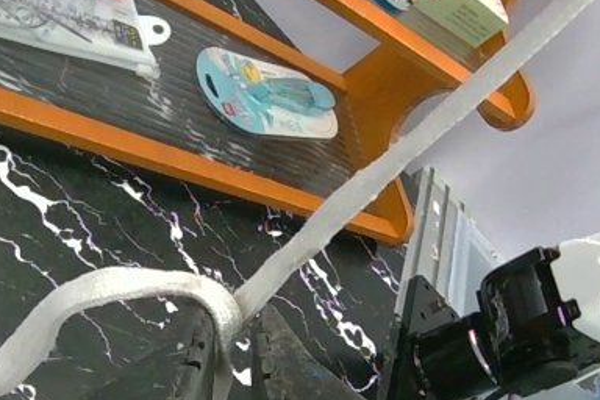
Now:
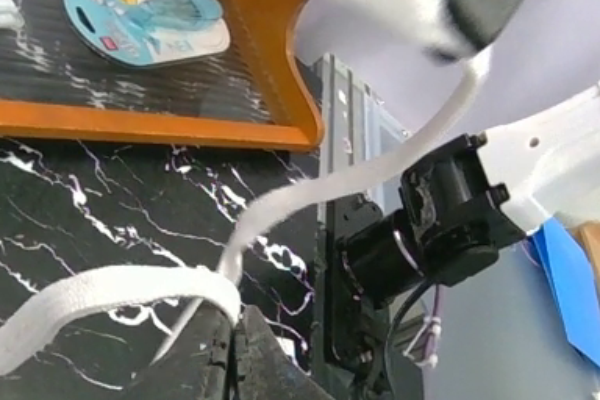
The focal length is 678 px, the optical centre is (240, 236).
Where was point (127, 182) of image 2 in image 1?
[221, 230]
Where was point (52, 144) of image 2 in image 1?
[161, 181]
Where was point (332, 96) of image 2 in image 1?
[426, 204]
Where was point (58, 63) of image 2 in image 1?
[181, 116]
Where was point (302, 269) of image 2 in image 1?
[371, 352]
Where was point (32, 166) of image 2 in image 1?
[140, 196]
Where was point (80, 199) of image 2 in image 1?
[177, 234]
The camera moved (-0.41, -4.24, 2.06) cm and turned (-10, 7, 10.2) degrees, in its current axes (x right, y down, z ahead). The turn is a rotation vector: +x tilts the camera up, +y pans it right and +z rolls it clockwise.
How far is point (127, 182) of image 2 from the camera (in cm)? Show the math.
Match in image 1: (221, 230)
Lens distortion: small
Corrected for the turn = (221, 230) rotated by (10, -7, -10.2) degrees = (125, 121)
Parallax in y = 121 - 182 = -61 px
Pixels from centre = 121 - 236 = -115 px
Depth = (focal length × move down - pixels from centre × move ahead) / parallax = (678 × (-4.24) - (-115) × 2.06) / (-61) = (-2874.72 - (-236.9)) / (-61) = -2637.82 / (-61) = 43.2 cm
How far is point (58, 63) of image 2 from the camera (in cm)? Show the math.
Match in image 1: (181, 116)
Lens distortion: small
Corrected for the turn = (181, 116) rotated by (10, -7, -10.2) degrees = (59, 6)
Parallax in y = 6 - 63 = -57 px
Pixels from centre = 6 - 236 = -230 px
Depth = (focal length × move down - pixels from centre × move ahead) / parallax = (678 × (-4.24) - (-230) × 2.06) / (-57) = (-2874.72 - (-473.8)) / (-57) = -2400.92 / (-57) = 42.1 cm
